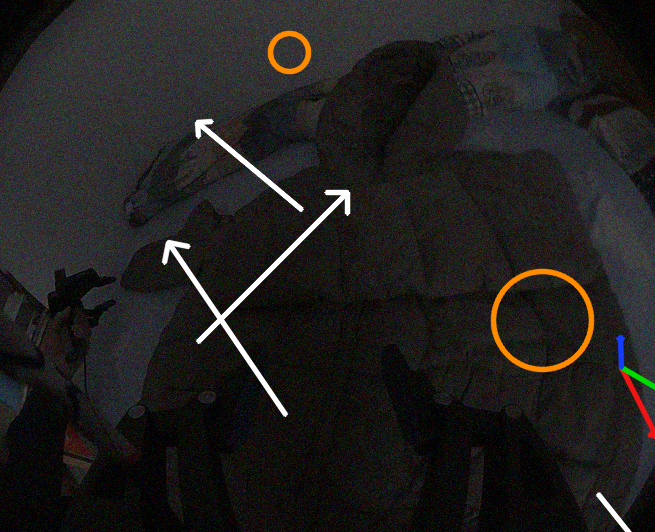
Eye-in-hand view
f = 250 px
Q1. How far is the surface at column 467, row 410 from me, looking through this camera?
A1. about 2.5 inches

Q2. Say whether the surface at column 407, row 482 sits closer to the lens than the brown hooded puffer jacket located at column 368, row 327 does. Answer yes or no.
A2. yes

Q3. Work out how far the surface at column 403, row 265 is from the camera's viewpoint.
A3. about 7.8 inches

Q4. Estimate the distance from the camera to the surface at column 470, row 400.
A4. about 4.8 inches

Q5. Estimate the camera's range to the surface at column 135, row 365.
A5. about 13.1 inches

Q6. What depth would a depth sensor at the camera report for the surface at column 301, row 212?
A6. about 10.4 inches

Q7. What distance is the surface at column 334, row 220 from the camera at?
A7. about 9.8 inches

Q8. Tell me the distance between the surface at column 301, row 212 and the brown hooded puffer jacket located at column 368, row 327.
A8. about 5.7 inches

